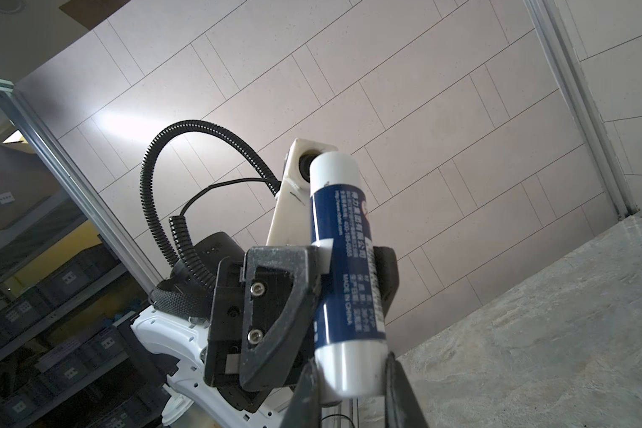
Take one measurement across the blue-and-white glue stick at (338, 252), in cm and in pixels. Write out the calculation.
True span ~ 8.8 cm
Opposite edges: (326, 152), (357, 397)
Apparent span = sqrt((357 - 326)**2 + (397 - 152)**2) = 247 px
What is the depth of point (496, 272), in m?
0.703
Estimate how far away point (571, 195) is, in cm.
67.1
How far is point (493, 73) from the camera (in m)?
0.629
